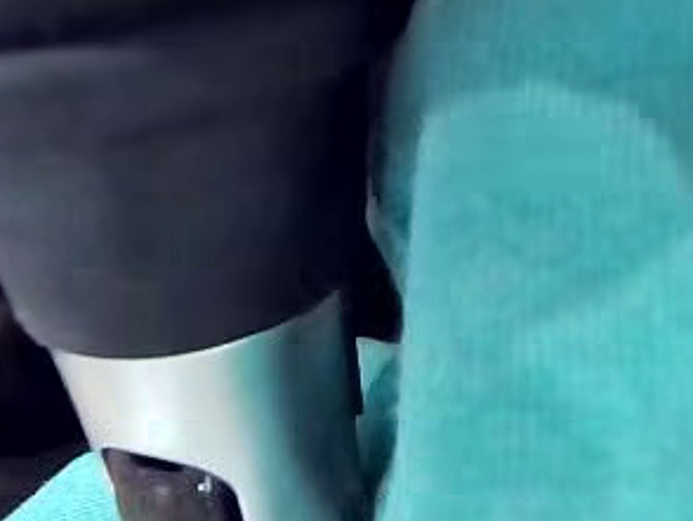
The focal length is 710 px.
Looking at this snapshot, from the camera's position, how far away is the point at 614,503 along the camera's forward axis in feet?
0.204

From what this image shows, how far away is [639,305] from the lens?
63 millimetres

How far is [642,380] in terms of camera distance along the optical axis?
62 mm

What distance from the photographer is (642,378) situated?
0.062 m

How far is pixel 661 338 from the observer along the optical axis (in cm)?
6.2

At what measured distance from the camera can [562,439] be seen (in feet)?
0.211

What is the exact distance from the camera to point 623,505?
6.2 cm

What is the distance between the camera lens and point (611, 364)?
0.206ft

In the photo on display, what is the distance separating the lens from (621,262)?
2.52 inches

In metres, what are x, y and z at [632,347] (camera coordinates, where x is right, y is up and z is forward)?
(0.026, -0.008, 0.063)
